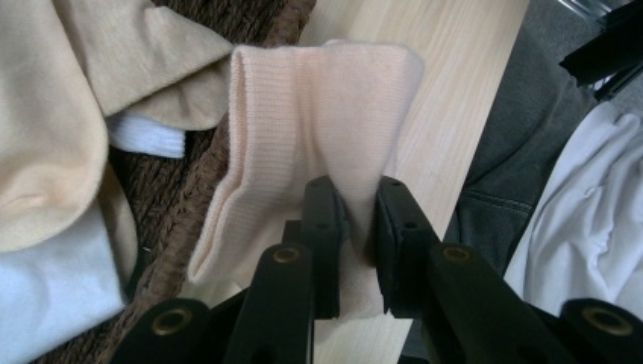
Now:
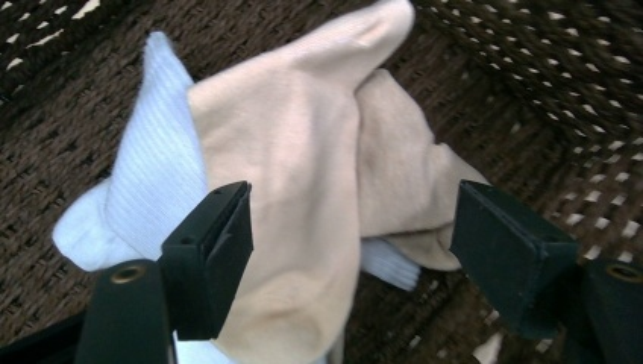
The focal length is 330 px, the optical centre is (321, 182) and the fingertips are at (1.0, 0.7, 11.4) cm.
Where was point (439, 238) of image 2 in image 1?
[190, 100]
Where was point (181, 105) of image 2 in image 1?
out of view
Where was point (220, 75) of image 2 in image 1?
out of view
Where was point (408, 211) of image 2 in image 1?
[137, 76]
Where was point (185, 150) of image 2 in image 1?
out of view
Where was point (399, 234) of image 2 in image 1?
[139, 101]
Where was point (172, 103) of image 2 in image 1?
out of view
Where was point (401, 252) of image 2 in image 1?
[156, 122]
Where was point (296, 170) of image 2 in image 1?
out of view
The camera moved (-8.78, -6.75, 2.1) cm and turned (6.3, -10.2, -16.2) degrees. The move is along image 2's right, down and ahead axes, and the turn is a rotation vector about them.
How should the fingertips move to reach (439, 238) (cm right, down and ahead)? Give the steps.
In image 1: (190, 100)
Lens distortion: small
Corrected for the turn = (190, 100) rotated by (-6.3, 10.2, 16.2) degrees = (277, 117)
Disparity in x = 277 - 439 = -162 px
Pixels from centre = 277 - 321 = -44 px
Depth = (focal length * move right - pixels from centre * move ahead) / disparity = (330 * (-8.78) - (-44) * 2.1) / (-162) = (-2897.4 - (-92.4)) / (-162) = -2805 / (-162) = 17.3 cm
Right of the camera = (x - centre x) * depth / focal length = (439 - 321) * 17.3 / 330 = 6.2 cm
Down from the camera = (y - centre y) * depth / focal length = (238 - 182) * 17.3 / 330 = 2.9 cm
From the fingertips = (right, down, depth) - fingertips = (6.2, 2.9, 17.3) - (1.0, 0.7, 11.4) = (5.2, 2.2, 5.9) cm
Between the fingers? no
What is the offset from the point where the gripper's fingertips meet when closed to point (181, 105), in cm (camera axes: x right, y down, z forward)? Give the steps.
In image 1: out of view, so can't triangulate
Depth by eye ~ 14.1 cm
Right of the camera = (x - centre x) * depth / focal length = (181 - 321) * 14.1 / 330 = -6.0 cm
Down from the camera = (y - centre y) * depth / focal length = (105 - 182) * 14.1 / 330 = -3.3 cm
From the fingertips = (right, down, depth) - fingertips = (-6.0, -3.3, 14.1) - (1.0, 0.7, 11.4) = (-7.0, -4.0, 2.7) cm
Between the fingers? no
